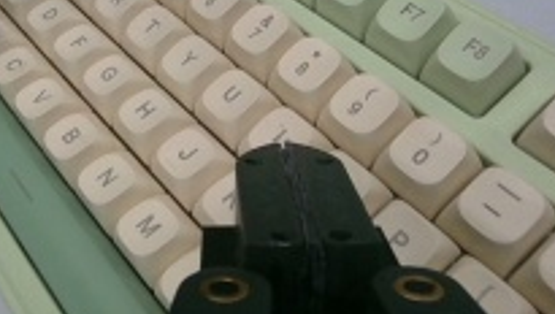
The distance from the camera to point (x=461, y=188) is 13 cm.
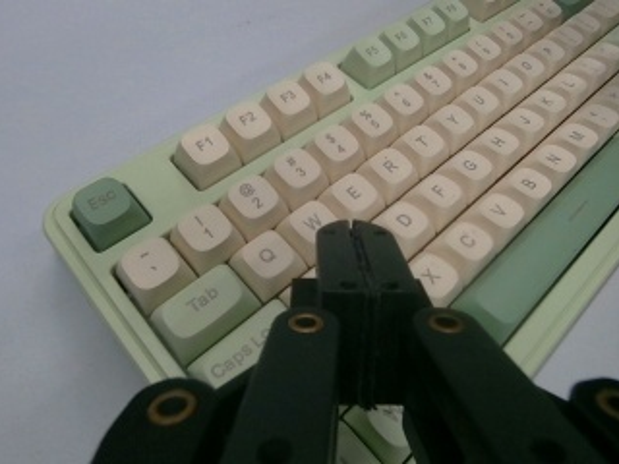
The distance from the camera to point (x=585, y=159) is 16 cm.
